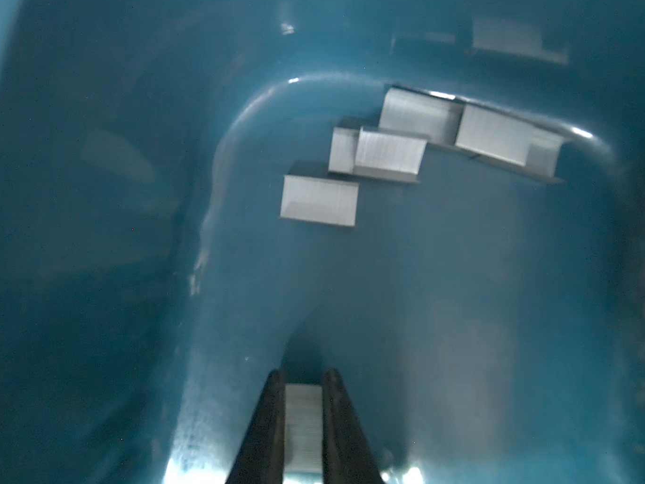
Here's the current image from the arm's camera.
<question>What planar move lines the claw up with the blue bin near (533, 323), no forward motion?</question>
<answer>7.1 cm to the right and 1.3 cm up</answer>
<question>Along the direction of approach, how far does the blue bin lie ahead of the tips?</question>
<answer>0.9 cm</answer>
